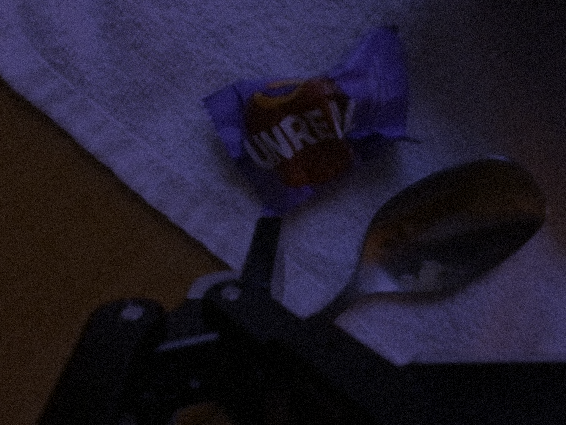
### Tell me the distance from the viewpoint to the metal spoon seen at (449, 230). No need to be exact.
approximately 17 cm

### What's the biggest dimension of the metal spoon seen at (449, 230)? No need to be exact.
approximately 8 cm

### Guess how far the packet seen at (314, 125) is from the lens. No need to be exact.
approximately 16 cm

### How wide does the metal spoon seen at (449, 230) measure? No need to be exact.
approximately 4 cm

